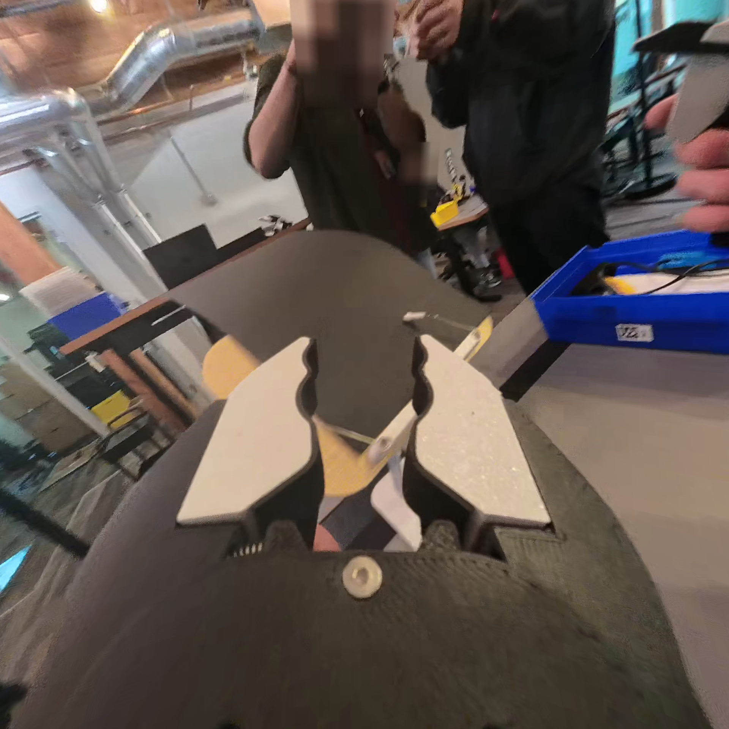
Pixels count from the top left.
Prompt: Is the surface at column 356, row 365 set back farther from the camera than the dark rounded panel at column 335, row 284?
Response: No.

